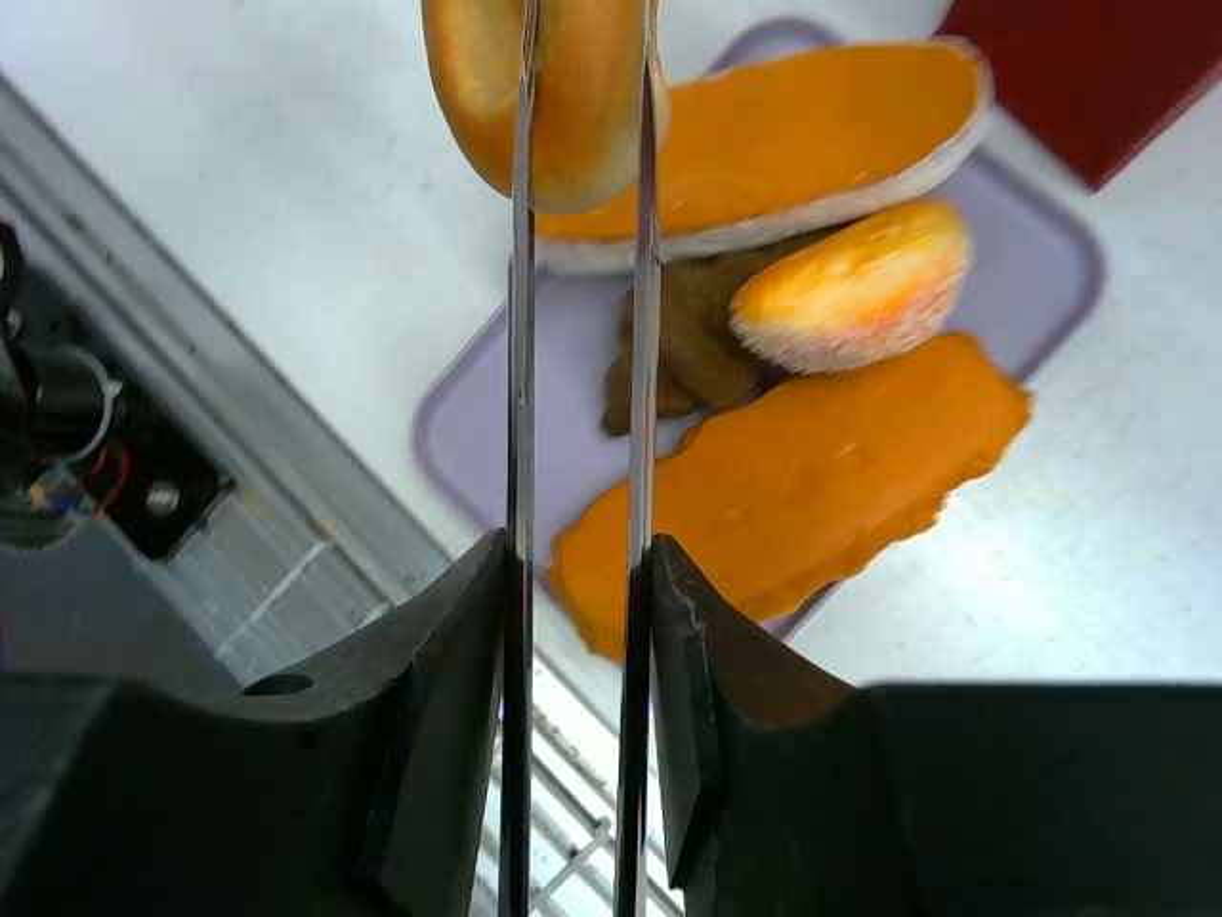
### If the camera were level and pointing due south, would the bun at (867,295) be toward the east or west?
west

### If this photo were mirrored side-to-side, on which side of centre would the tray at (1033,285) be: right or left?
left

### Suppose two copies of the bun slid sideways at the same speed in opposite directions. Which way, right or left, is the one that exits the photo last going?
left

